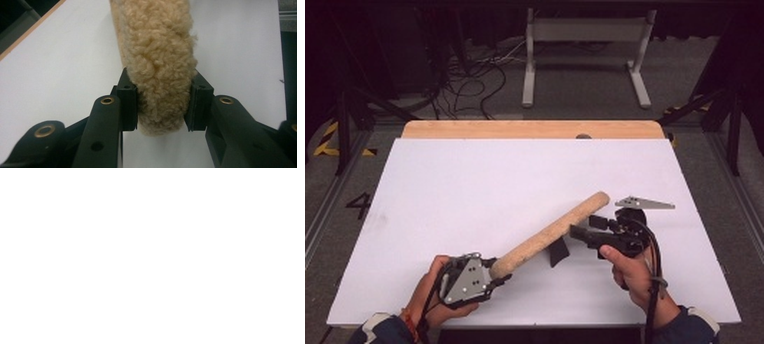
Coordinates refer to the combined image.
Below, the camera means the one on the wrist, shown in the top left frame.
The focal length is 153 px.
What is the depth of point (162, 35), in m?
0.080
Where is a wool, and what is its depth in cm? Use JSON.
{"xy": [159, 52], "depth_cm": 8.2}
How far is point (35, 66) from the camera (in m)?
0.293
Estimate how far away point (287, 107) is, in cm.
12.7
